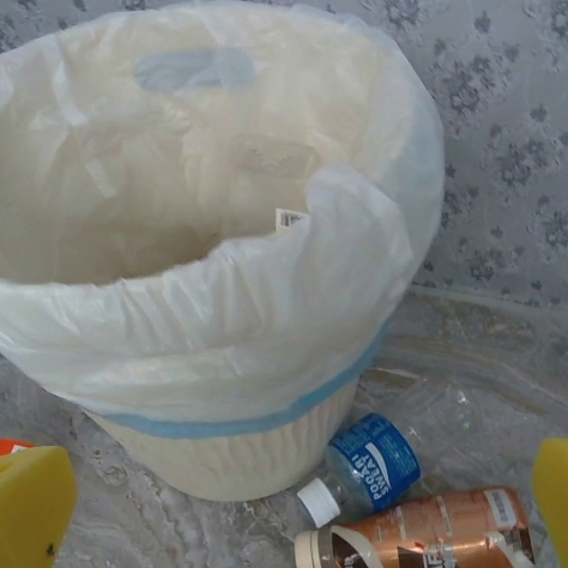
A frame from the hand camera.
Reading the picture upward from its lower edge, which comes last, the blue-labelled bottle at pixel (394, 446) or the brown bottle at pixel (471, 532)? the blue-labelled bottle
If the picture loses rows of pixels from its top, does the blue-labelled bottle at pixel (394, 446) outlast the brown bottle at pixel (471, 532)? no
